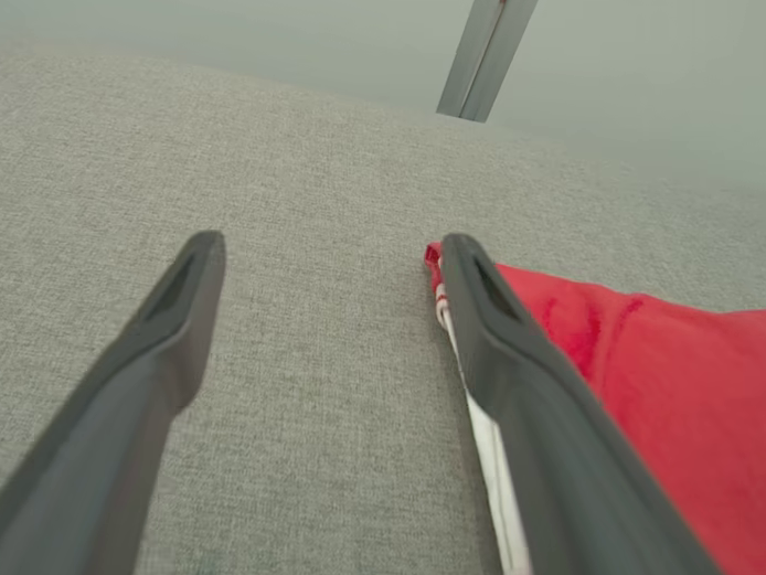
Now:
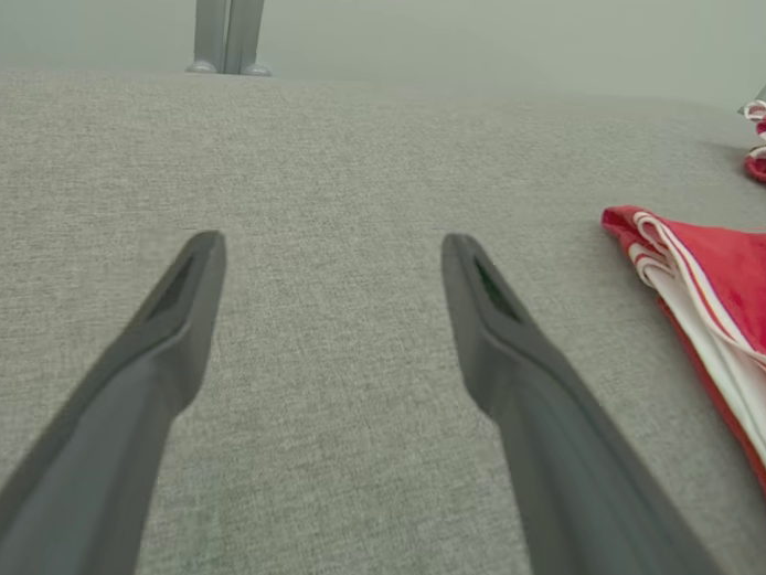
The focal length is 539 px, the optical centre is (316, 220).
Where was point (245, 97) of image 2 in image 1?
[516, 141]
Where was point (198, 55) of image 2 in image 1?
[439, 106]
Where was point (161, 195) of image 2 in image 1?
[473, 193]
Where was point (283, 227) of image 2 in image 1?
[557, 231]
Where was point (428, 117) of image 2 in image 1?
[663, 183]
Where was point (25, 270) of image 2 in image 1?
[401, 216]
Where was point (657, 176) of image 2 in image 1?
out of view
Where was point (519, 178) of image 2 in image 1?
[743, 242]
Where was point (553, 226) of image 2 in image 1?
out of view
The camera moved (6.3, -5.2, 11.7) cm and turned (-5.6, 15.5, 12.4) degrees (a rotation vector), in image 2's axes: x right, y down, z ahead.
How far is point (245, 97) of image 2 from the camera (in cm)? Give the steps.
Match in image 1: (516, 141)
Lens distortion: small
Corrected for the turn = (516, 141) rotated by (5.6, -15.5, -12.4) degrees = (339, 68)
Parallax in x = 339 - 245 = 94 px
Pixels from centre = 339 - 316 = 23 px
Depth = (focal length * move right - pixels from centre * move ahead) / parallax = (539 * 6.3 - 23 * 11.7) / 94 = (3395.7 - 269.1) / 94 = 3126.6 / 94 = 33.3 cm
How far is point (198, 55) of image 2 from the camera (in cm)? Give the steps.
Match in image 1: (439, 106)
Lens distortion: small
Corrected for the turn = (439, 106) rotated by (5.6, -15.5, -12.4) degrees = (260, 44)
Parallax in x = 260 - 198 = 62 px
Pixels from centre = 260 - 316 = -56 px
Depth = (focal length * move right - pixels from centre * move ahead) / parallax = (539 * 6.3 - (-56) * 11.7) / 62 = (3395.7 - (-655.2)) / 62 = 4050.9 / 62 = 65.3 cm
